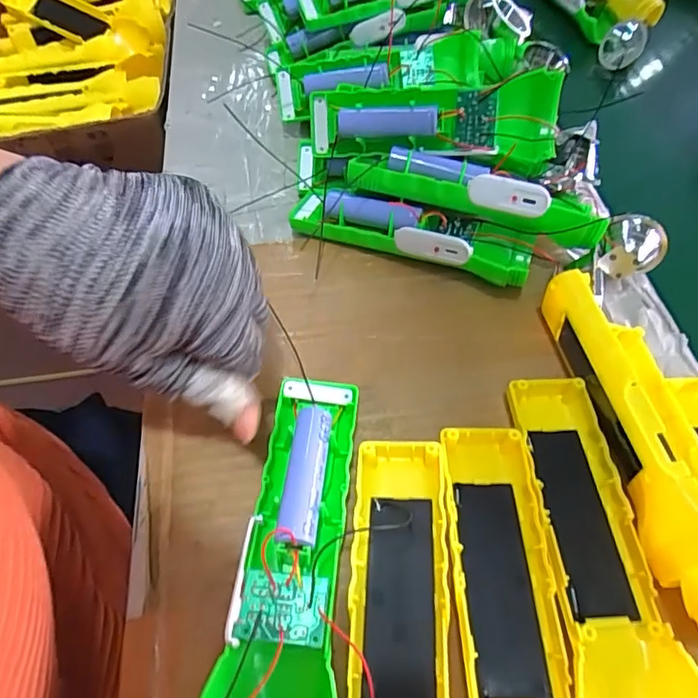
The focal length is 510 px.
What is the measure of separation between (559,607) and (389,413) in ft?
0.397

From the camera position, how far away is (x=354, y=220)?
33.5 centimetres

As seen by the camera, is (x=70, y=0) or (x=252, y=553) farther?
(x=70, y=0)

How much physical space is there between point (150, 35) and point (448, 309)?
19.05 inches

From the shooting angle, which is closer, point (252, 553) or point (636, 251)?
point (252, 553)

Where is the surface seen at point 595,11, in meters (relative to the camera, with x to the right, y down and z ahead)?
(0.256, -0.350, 0.517)

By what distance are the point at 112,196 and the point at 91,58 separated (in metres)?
0.436

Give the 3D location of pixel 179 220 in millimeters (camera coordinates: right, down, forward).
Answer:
(-67, -51, 201)

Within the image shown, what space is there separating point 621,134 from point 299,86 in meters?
0.532

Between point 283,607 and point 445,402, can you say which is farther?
point 445,402

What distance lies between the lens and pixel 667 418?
10.94 inches

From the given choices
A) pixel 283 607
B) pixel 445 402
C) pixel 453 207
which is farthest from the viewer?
pixel 453 207

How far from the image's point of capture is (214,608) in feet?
0.763

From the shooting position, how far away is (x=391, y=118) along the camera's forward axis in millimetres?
328

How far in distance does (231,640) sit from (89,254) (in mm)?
158

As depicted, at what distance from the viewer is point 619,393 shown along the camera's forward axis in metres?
0.253

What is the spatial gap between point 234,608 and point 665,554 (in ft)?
0.601

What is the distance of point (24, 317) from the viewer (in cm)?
19.3

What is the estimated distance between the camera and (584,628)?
0.213 metres

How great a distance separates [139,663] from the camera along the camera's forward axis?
22.4 cm

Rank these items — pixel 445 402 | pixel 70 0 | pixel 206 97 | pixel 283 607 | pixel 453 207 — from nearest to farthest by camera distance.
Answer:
pixel 283 607, pixel 445 402, pixel 453 207, pixel 206 97, pixel 70 0

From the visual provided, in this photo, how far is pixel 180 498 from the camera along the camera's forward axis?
260mm

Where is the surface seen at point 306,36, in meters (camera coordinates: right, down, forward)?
(-0.037, -0.272, 0.434)
